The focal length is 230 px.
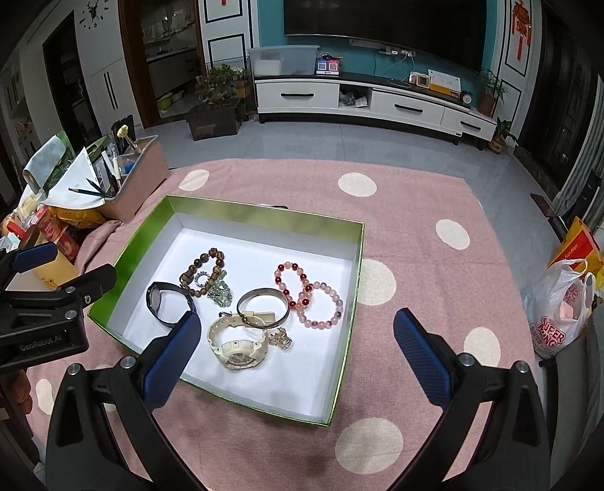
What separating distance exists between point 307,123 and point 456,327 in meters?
1.75

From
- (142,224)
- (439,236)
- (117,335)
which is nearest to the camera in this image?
(117,335)

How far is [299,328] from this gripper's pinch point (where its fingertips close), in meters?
0.13

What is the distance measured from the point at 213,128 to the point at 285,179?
4.713 feet

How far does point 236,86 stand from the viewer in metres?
1.48

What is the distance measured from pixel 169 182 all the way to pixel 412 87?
1813mm

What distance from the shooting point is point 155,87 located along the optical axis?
196.4cm

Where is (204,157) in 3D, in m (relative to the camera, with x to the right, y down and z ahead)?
(-0.623, -0.580, 1.368)

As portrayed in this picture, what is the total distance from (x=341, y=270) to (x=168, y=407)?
0.901 feet

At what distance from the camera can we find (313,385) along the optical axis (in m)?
0.21

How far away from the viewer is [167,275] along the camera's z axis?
0.29 metres

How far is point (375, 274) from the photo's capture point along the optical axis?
0.956 feet

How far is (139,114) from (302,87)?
1848mm

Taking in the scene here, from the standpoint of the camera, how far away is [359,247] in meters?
0.23

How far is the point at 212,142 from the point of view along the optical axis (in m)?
1.50

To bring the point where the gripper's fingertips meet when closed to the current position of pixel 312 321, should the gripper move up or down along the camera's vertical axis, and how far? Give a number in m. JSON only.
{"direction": "down", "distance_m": 0.049}

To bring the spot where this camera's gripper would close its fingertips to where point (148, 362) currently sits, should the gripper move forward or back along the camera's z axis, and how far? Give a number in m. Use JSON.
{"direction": "back", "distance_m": 0.066}

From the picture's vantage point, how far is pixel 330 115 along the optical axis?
156.3 cm

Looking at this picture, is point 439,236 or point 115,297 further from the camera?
point 439,236

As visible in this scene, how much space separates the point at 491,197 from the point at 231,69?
2.11 metres

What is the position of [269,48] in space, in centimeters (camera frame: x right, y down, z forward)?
(-20.1, -134.0, 115.2)

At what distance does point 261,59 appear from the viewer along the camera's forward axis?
1225mm

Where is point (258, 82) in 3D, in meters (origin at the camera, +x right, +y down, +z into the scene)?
(-0.288, -1.157, 1.346)

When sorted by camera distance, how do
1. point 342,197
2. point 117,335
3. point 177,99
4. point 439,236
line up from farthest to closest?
point 177,99
point 342,197
point 439,236
point 117,335

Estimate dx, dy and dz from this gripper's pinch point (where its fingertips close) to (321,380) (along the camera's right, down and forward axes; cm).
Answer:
(2.3, 10.3, 8.2)

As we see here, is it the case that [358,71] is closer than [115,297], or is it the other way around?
[115,297]

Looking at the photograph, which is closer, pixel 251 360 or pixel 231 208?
pixel 251 360
